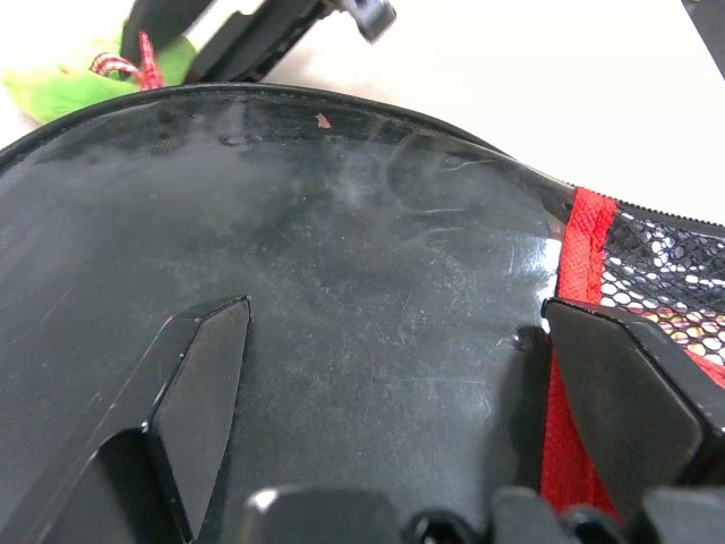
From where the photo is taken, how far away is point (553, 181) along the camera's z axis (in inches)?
5.24

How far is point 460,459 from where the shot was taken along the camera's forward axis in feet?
0.299

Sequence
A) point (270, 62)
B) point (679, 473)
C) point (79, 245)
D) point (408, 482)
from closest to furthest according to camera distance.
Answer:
point (679, 473), point (408, 482), point (79, 245), point (270, 62)

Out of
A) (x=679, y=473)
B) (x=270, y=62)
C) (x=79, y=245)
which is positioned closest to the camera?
(x=679, y=473)

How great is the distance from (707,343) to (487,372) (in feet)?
0.173

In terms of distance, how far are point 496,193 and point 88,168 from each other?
0.406 feet

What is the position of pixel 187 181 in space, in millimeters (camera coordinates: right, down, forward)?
(-53, -28, 134)

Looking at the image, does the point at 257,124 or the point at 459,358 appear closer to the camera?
the point at 459,358

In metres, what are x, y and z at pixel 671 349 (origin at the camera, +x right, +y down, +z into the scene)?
(0.048, 0.012, 0.069)

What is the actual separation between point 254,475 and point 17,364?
0.200 feet

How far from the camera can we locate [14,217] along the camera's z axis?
12.3 cm

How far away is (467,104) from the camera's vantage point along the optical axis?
7.49 inches

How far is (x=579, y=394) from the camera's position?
0.284 ft

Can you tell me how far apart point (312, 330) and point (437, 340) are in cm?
3.0

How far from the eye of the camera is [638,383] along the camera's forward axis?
7.0cm

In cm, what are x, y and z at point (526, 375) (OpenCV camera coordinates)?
(3.7, 2.3, 10.1)

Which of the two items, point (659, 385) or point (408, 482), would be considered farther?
point (408, 482)

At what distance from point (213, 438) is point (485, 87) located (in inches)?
7.25

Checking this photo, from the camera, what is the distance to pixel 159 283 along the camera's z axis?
11.3 cm

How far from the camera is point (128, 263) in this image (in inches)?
4.61

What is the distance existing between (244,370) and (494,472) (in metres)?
0.057

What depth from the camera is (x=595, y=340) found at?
0.082m

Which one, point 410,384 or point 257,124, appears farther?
point 257,124
